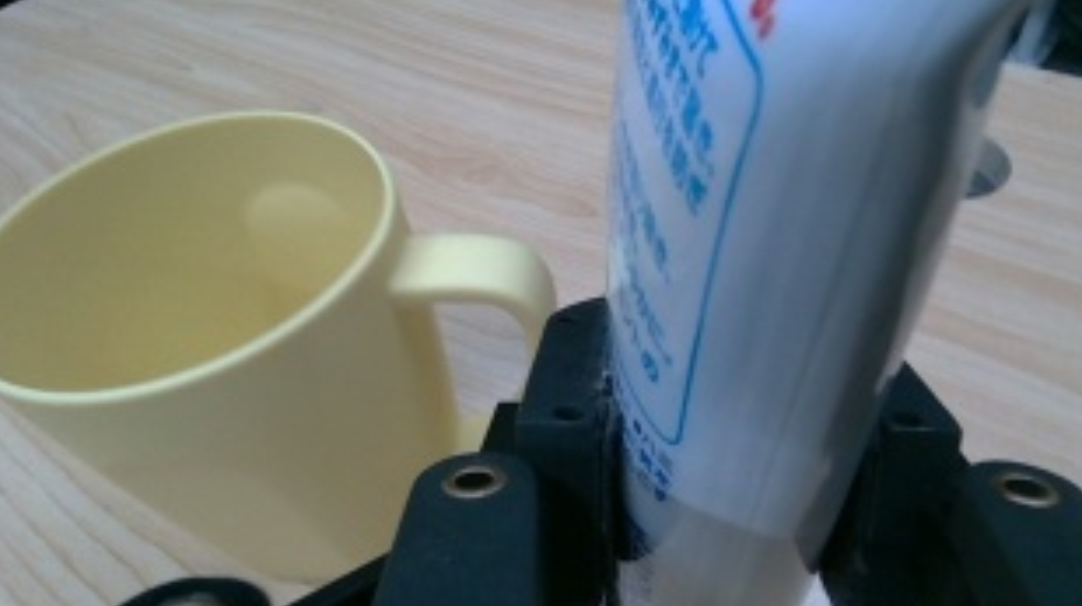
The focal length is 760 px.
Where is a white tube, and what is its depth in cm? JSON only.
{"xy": [761, 218], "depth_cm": 5.3}
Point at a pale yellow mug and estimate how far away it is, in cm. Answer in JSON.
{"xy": [201, 341], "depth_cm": 20.5}
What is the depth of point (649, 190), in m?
0.061
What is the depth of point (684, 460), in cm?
7.1
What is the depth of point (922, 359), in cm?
24.6
